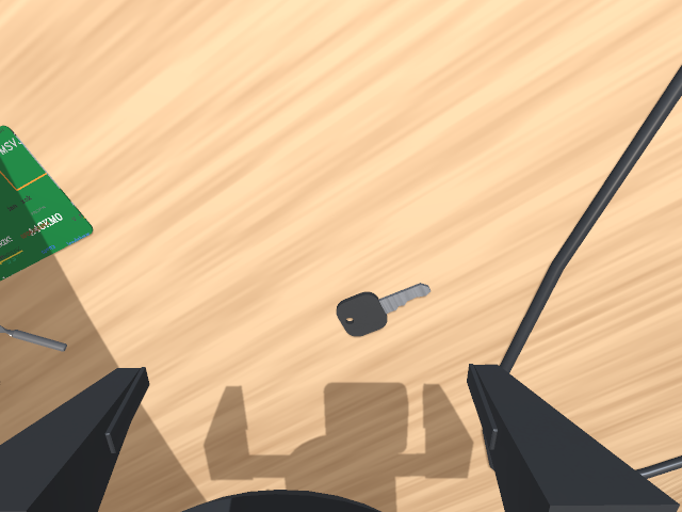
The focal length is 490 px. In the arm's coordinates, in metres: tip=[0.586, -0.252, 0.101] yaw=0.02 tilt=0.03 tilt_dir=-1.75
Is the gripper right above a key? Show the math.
Key: at (374, 308)
Spot straight below the gripper: (320, 230)
Offset right in the picture ≈ 0.025 m
Offset up in the picture ≈ -0.041 m
Picture right, in the arm's axes = (cos(yaw), sin(yaw)) = (cos(0.02), sin(0.02)) = (1.000, 0.020)
Picture up, in the arm's axes = (-sin(yaw), cos(yaw)) = (-0.020, 1.000)
Move = offset right * picture right + offset up * picture up = 0.025 * (1.000, 0.020) + (-0.041) * (-0.020, 1.000) = (0.026, -0.041) m
Goal = tip + move = (0.586, -0.252) + (0.026, -0.041) = (0.612, -0.293) m
Length of the move = sqrt(0.026^2 + (-0.041)^2) = 0.049 m
Lined up (within 0.02 m)? 0.049 >= 0.02, so no
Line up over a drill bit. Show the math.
Drill bit: at (34, 339)
Spot straight below the gripper: (320, 230)
Offset right in the picture ≈ -0.144 m
Offset up in the picture ≈ -0.057 m
Picture right, in the arm's axes = (cos(yaw), sin(yaw)) = (cos(0.02), sin(0.02)) = (1.000, 0.020)
Picture up, in the arm's axes = (-sin(yaw), cos(yaw)) = (-0.020, 1.000)
Move = offset right * picture right + offset up * picture up = -0.144 * (1.000, 0.020) + (-0.057) * (-0.020, 1.000) = (-0.143, -0.060) m
Goal = tip + move = (0.586, -0.252) + (-0.143, -0.060) = (0.443, -0.312) m
Length of the move = sqrt((-0.143)^2 + (-0.060)^2) = 0.155 m
Already lined up (within 0.02 m)? 0.155 >= 0.02, so no
